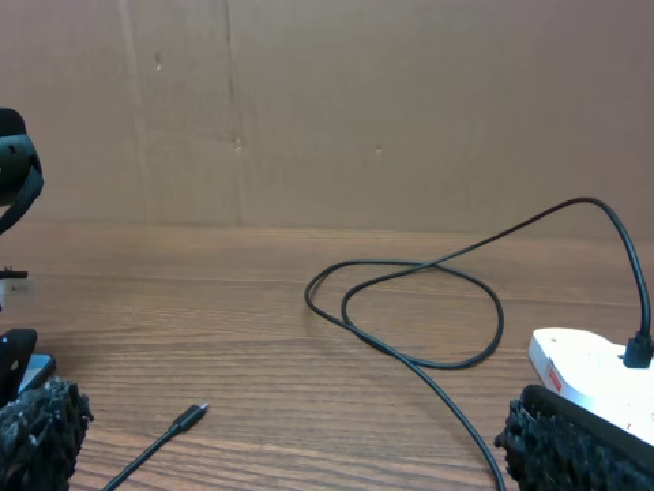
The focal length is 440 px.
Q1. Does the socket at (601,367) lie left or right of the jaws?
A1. Easy: right.

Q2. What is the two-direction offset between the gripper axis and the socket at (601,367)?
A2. Go 0.210 metres right and 0.137 metres down.

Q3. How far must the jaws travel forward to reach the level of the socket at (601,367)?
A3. I'd say 0.175 metres.

